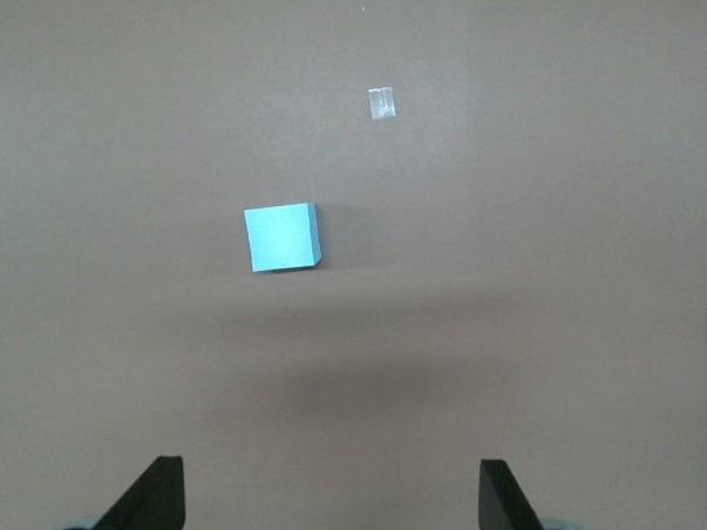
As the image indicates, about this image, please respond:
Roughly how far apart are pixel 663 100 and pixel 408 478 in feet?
1.613

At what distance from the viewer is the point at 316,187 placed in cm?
52.7

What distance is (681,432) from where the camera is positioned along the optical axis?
0.558 meters

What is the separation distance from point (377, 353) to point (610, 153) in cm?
32.2

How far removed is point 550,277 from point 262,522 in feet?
1.449

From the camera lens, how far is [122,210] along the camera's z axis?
53.8 centimetres

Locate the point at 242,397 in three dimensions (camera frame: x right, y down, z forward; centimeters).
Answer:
(-12.6, 15.0, 56.8)

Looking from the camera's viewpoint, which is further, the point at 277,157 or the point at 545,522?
the point at 545,522

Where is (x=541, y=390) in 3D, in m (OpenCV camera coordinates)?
(0.212, 0.142, 0.555)

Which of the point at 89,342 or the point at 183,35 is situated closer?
the point at 183,35

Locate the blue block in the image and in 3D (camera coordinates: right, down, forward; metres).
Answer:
[282, 237], at (-0.068, -0.026, 0.488)

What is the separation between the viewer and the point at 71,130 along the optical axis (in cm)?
52.5

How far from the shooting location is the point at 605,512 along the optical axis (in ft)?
1.891

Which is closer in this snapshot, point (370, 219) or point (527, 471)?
point (370, 219)

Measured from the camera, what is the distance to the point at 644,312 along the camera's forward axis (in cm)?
53.7

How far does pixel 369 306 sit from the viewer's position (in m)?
0.546

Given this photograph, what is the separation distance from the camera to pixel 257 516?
23.36 inches

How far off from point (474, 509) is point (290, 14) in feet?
1.904
